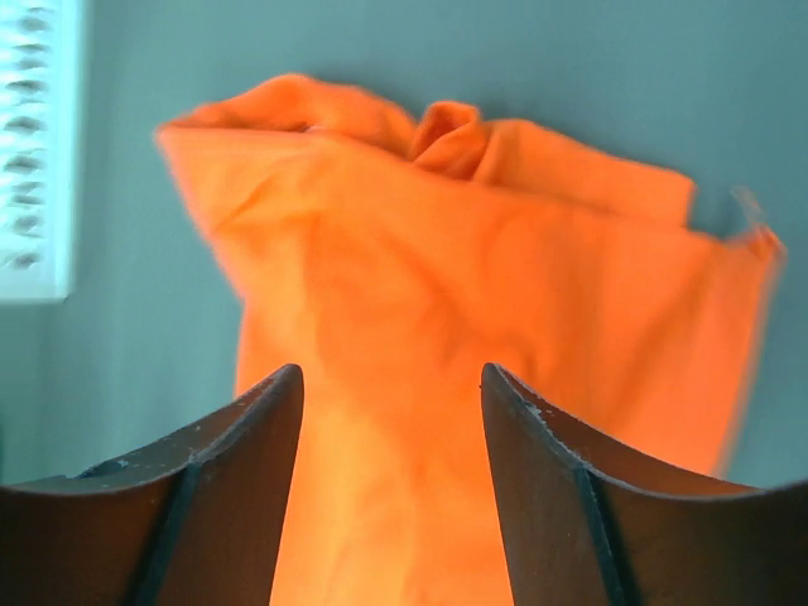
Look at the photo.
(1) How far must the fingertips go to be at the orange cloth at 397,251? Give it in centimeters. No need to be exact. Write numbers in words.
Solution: Seven centimetres.
